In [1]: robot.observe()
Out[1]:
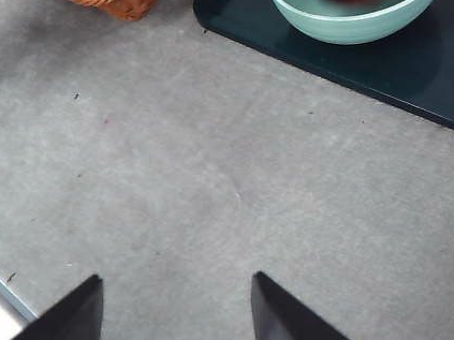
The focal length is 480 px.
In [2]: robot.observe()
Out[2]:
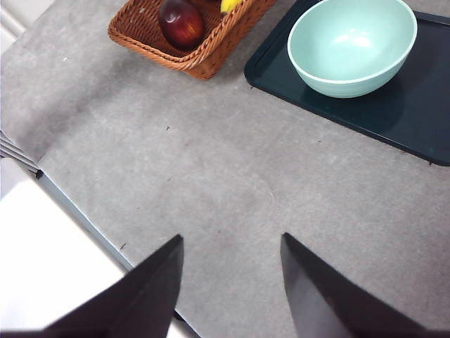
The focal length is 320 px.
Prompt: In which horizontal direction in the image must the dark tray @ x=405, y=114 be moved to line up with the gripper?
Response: Left.

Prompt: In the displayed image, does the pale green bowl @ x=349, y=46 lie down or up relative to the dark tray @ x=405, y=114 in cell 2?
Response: Up.

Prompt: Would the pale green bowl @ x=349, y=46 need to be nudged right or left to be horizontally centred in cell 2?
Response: Left.

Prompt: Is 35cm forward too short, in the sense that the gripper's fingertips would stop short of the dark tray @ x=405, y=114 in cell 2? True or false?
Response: False.

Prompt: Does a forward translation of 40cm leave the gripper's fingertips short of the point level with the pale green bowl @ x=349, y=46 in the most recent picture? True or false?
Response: False.

